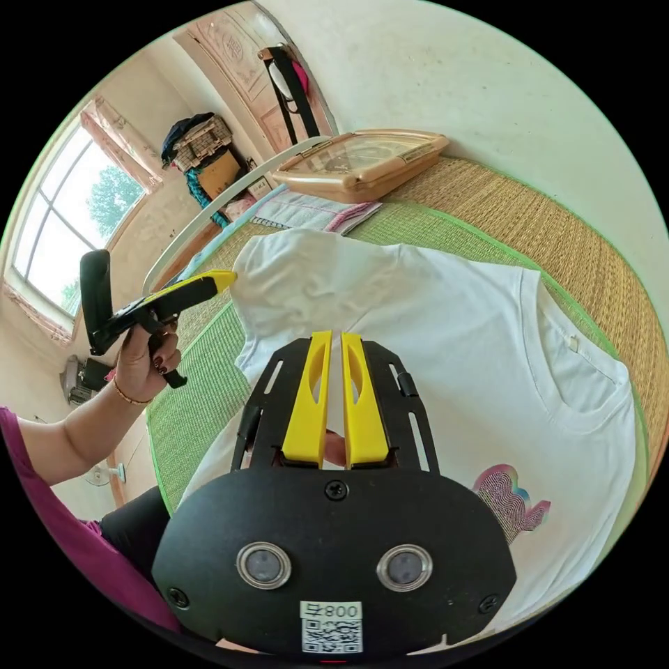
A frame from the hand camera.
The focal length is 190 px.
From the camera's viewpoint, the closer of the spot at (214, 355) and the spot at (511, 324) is the spot at (511, 324).
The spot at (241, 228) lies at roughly 467 mm from the camera.
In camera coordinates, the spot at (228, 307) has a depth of 336 mm.
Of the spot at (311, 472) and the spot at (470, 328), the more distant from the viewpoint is the spot at (470, 328).
